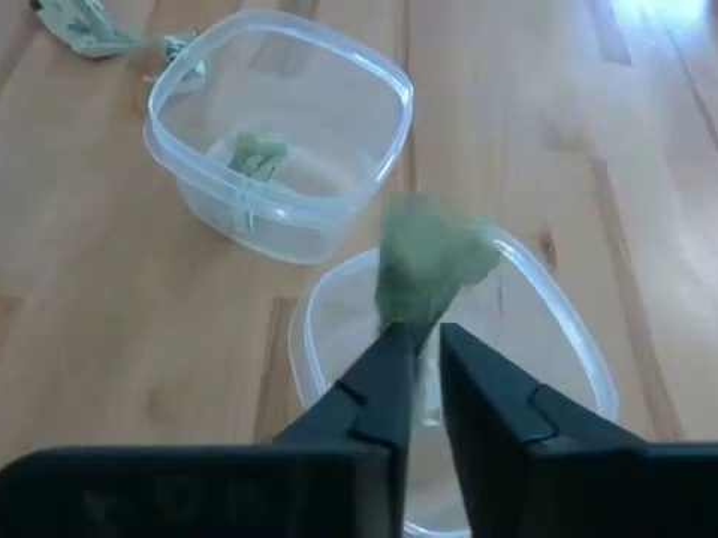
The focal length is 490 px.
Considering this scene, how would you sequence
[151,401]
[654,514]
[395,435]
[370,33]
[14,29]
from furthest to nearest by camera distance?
[370,33]
[14,29]
[151,401]
[395,435]
[654,514]

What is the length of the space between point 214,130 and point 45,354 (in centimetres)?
11.9

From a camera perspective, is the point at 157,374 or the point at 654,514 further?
the point at 157,374

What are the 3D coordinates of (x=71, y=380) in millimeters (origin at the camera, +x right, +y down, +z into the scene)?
(-98, 38, 171)

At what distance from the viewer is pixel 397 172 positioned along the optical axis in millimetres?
242

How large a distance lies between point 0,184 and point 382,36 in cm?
21.0

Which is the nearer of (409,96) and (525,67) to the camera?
(409,96)

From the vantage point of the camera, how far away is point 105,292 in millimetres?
188

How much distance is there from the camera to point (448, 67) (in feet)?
0.949

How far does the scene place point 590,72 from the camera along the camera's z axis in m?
0.316

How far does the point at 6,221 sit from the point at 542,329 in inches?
8.75

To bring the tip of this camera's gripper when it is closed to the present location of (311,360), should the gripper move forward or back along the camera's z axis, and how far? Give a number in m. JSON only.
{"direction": "forward", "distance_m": 0.024}

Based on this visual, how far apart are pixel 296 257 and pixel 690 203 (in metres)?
0.231

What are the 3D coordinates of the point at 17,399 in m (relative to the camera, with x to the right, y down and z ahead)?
(-0.112, 0.043, 0.166)

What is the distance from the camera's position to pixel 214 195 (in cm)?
16.0

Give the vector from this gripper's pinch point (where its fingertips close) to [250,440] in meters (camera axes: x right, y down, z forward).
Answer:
(-0.054, 0.041, 0.063)

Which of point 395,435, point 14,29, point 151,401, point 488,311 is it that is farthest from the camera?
point 14,29

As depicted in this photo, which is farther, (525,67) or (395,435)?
(525,67)

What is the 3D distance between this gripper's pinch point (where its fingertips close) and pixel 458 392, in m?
0.021

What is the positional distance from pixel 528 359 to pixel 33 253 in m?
0.200

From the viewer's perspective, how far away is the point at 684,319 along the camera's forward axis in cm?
23.0

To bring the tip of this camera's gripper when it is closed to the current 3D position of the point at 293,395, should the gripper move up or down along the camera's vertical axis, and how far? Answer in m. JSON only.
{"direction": "down", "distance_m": 0.028}

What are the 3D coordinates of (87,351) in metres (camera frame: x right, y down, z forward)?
(-0.095, 0.029, 0.176)

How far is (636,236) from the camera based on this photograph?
0.820ft

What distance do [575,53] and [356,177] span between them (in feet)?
0.666

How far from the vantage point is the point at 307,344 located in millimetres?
135

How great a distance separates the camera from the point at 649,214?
0.260m
